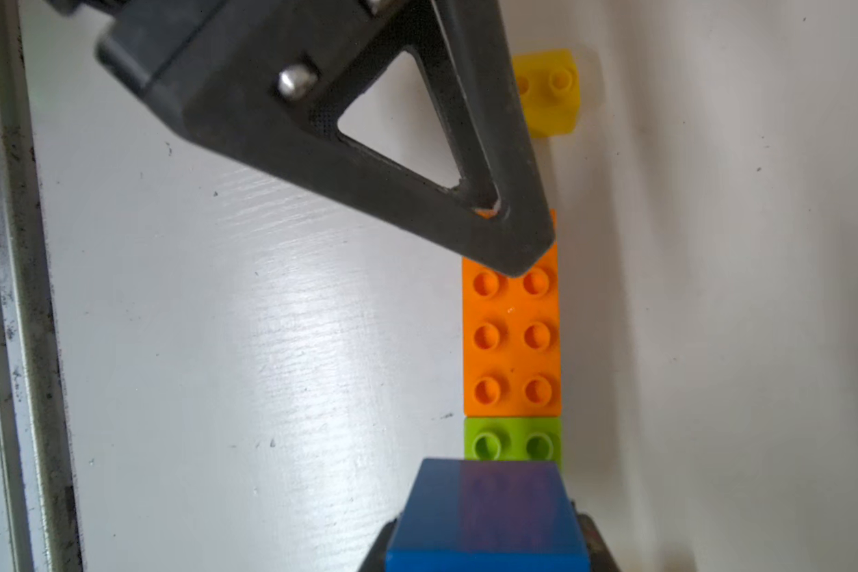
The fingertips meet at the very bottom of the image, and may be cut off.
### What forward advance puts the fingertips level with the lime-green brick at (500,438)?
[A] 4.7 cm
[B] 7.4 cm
A

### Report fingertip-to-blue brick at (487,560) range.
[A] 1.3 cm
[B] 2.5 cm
B

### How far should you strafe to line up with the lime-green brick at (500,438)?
Right 0.8 cm.

